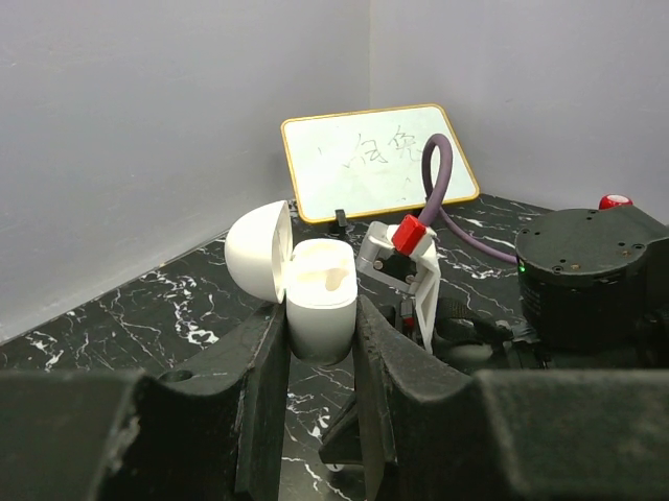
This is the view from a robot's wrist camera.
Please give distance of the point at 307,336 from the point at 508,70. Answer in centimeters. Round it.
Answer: 71
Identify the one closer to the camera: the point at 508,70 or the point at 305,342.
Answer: point at 305,342
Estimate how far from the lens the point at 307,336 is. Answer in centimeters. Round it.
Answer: 11
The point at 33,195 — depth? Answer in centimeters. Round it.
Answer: 48
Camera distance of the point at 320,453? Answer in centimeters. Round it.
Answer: 30
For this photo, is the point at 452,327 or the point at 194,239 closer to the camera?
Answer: point at 452,327
